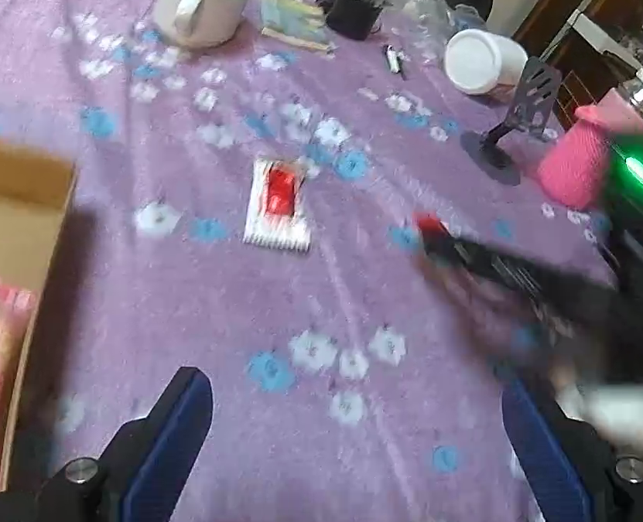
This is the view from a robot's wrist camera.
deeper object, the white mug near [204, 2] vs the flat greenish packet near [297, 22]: the flat greenish packet
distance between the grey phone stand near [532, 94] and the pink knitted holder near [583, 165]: 10.0 cm
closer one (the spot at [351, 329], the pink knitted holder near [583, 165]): the spot at [351, 329]
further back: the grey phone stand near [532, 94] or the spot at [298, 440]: the grey phone stand near [532, 94]
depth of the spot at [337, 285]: 28.9 cm
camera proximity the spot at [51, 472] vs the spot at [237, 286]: the spot at [51, 472]
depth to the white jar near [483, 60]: 52.5 cm
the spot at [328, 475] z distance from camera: 21.3 cm
